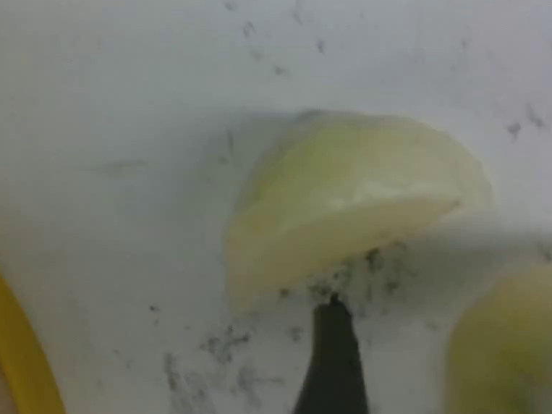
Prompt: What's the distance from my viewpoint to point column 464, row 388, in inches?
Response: Maybe 5.4 in.

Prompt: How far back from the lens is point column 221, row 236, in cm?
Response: Looks like 15.8 cm.

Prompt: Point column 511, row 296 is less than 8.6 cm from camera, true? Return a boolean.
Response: false

